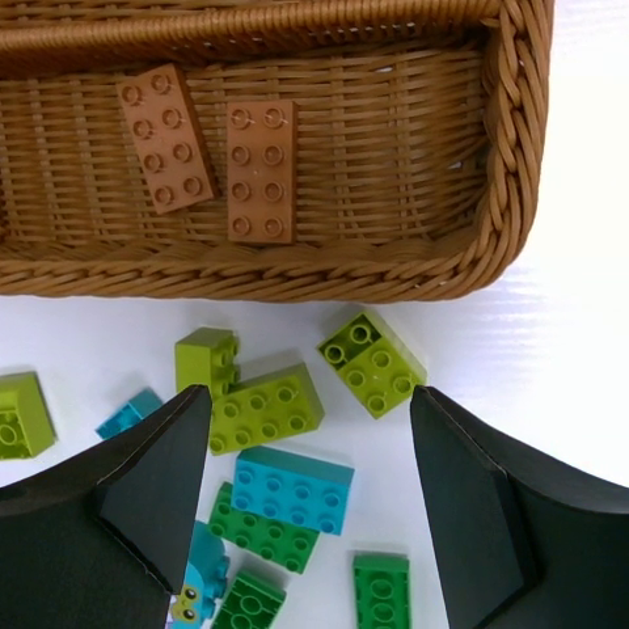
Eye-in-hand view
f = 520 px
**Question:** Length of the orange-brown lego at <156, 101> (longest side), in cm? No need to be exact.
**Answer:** 6 cm.

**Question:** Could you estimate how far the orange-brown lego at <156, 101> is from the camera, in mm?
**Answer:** About 240 mm.

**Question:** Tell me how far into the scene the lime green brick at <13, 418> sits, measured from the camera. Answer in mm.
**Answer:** Roughly 305 mm from the viewpoint.

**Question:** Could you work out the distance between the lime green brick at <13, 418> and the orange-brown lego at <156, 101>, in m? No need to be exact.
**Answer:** It comes to 0.20 m.

